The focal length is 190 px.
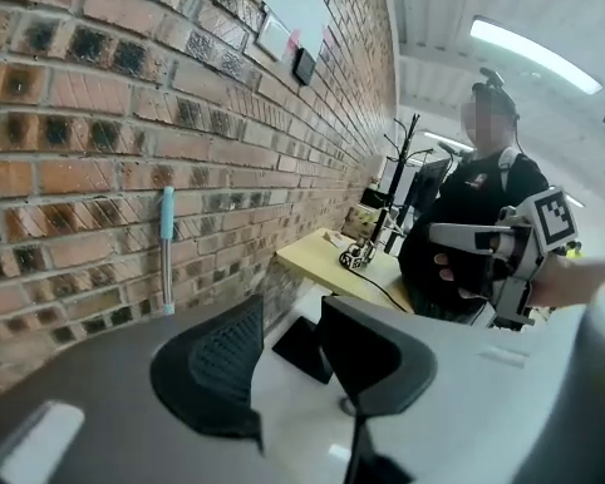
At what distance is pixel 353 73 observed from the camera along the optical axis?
2.302 feet

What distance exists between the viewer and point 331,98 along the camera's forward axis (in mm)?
648

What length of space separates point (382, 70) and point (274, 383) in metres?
2.332

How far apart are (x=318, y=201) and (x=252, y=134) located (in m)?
0.658

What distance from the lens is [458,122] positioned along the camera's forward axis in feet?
7.912

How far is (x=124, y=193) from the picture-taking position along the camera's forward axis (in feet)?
0.753

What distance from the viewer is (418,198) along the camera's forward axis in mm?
2298

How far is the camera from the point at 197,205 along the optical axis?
37.5 cm

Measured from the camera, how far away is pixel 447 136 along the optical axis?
9.607 feet

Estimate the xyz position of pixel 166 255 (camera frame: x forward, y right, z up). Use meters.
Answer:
(0.333, -0.273, -0.036)

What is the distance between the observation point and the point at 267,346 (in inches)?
47.14

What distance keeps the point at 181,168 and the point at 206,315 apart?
0.338 meters

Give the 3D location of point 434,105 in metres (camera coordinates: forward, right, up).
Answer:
(2.449, 2.433, 2.305)

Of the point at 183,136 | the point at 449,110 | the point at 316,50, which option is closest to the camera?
the point at 183,136

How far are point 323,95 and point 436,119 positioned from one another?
143.83 inches

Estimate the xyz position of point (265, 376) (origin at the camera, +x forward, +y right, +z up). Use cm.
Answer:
(102.0, -20.5, -80.6)

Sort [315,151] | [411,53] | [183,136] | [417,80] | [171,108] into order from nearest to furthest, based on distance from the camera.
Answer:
[171,108], [183,136], [315,151], [411,53], [417,80]

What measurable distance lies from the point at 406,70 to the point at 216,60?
3.194m

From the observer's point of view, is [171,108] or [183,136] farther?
[183,136]

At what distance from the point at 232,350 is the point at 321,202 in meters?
1.055

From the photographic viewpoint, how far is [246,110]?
0.354 m

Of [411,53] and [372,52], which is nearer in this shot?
[372,52]

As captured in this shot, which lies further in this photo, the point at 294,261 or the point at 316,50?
the point at 294,261
